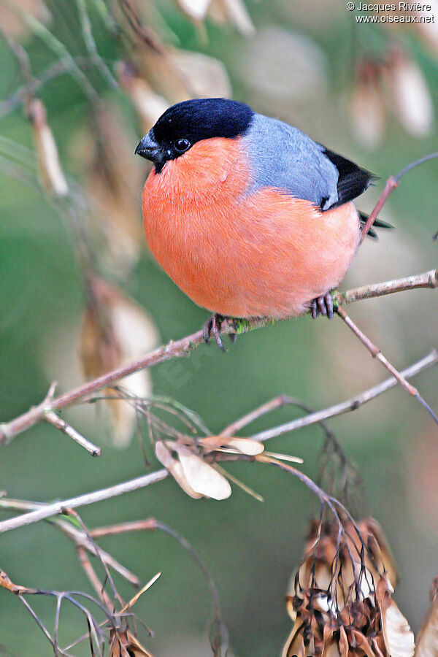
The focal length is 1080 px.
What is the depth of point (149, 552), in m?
0.507
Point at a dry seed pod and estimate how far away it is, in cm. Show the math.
Position in the image: (116, 349)
Edge pixels: (104, 282), (128, 444)
Size in the image = sqrt((128 - 104)^2 + (444 - 282)^2) = 164 px
Real size: about 5.3 cm
Distance from the camera = focal length * real size / size in the image = 1080 * 5.3 / 164 = 34.9 cm
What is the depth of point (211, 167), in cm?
34.7
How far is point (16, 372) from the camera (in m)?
0.468
